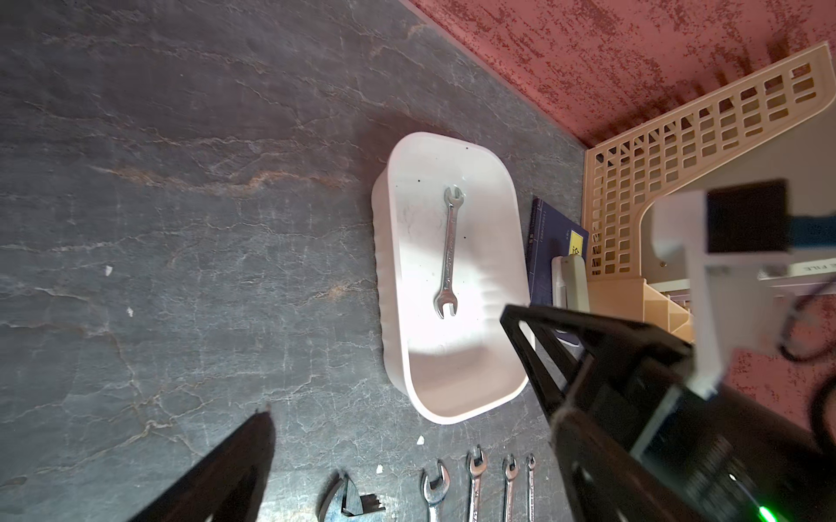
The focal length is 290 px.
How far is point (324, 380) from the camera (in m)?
0.264
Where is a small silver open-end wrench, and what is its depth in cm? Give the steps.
Pixel: (454, 198)
Edge pixels: (445, 304), (453, 186)
Size in pixels = sqrt((453 - 445)^2 + (304 - 186)^2) = 118 px
True size ≈ 13.7 cm
Depth = focal length * true size / size in pixels = 290 * 13.7 / 118 = 33.7 cm
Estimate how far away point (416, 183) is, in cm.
34.3
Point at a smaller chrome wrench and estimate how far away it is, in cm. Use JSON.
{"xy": [433, 488], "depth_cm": 30.5}
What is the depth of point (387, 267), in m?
0.262
